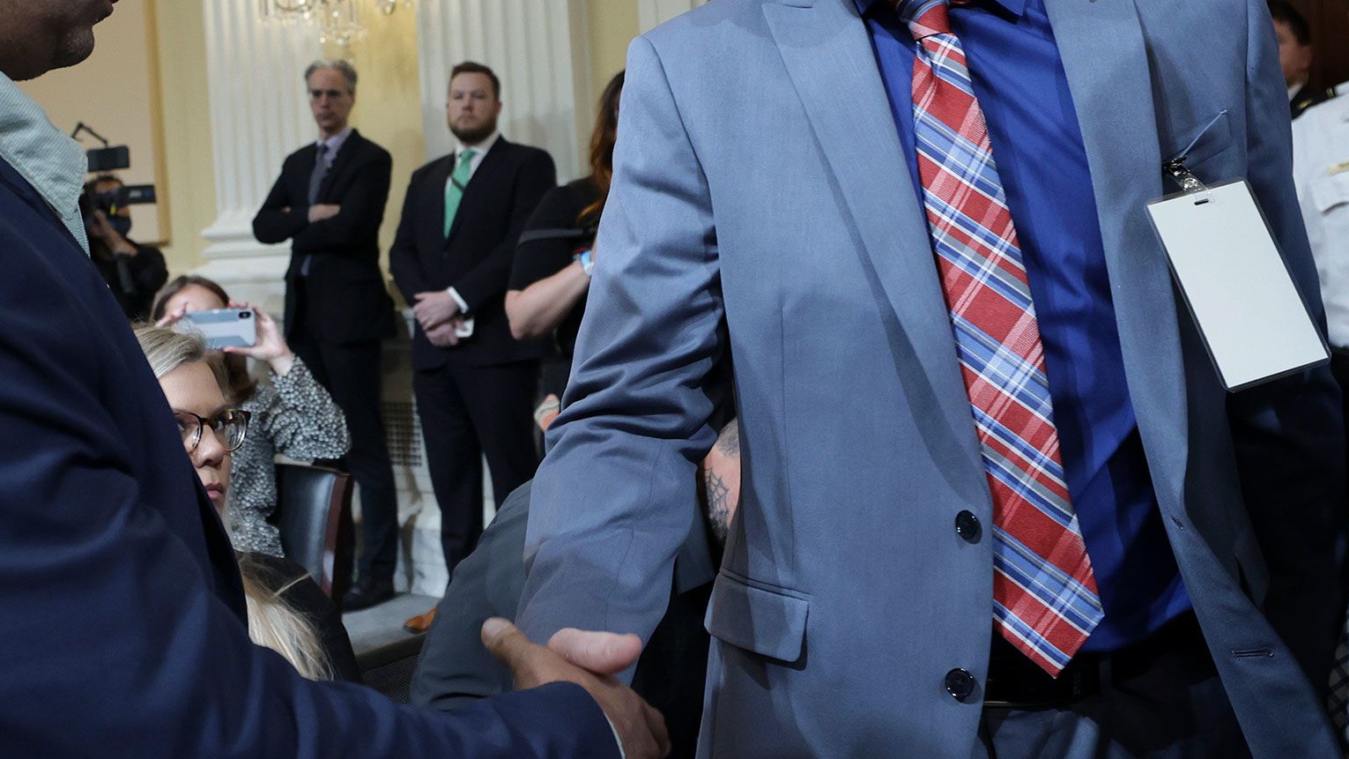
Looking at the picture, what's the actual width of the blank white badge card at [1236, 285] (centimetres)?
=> 6.9 centimetres.
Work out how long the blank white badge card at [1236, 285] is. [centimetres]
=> 13.4 centimetres.
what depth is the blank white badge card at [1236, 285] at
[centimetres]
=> 133.2 centimetres.
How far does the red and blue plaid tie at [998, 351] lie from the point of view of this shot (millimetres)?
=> 1349 millimetres.
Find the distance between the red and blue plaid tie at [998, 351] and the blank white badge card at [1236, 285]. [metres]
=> 0.157 metres.
